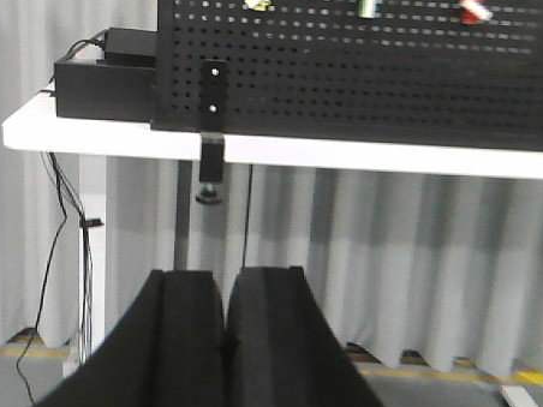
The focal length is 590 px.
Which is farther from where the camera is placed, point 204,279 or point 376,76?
point 376,76

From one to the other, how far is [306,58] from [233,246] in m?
0.890

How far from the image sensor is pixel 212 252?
156.3 cm

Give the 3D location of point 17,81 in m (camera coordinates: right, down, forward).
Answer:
(-0.633, -0.305, 1.421)

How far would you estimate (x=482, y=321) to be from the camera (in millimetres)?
1744

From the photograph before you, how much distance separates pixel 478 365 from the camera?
70.13 inches

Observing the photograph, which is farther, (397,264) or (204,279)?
(397,264)

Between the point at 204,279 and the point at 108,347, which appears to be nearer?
the point at 108,347

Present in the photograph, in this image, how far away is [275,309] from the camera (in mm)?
105

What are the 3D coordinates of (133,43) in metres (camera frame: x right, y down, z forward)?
(-0.179, -0.208, 0.748)

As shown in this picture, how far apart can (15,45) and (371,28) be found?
1.025 m

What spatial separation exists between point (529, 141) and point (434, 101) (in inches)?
5.43

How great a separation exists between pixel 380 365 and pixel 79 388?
1.753 metres

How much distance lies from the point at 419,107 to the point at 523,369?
1.341 m

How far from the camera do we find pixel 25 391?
148.4 cm

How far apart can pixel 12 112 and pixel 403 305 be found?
1.143 metres

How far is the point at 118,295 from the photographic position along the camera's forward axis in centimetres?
161.2

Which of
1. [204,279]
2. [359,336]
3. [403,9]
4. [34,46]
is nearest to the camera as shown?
[204,279]

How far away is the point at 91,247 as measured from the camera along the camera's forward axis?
40.39 inches

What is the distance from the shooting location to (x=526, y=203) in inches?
62.27

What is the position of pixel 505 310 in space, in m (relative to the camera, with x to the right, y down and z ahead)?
(0.628, 0.286, 1.696)

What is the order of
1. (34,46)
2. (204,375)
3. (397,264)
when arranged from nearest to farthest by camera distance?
(204,375) → (34,46) → (397,264)

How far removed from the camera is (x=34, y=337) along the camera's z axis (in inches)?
65.89
